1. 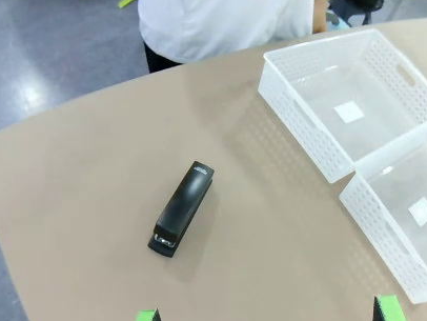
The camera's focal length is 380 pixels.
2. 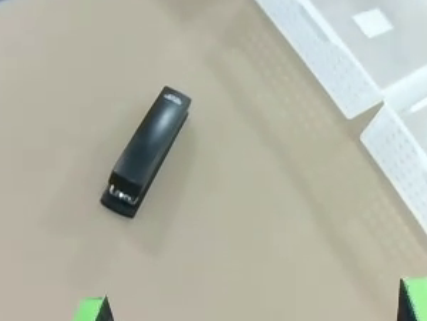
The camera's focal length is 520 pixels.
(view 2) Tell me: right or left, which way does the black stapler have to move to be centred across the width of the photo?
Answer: right
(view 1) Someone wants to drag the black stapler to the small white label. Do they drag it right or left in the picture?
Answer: right
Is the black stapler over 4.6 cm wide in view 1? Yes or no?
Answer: no
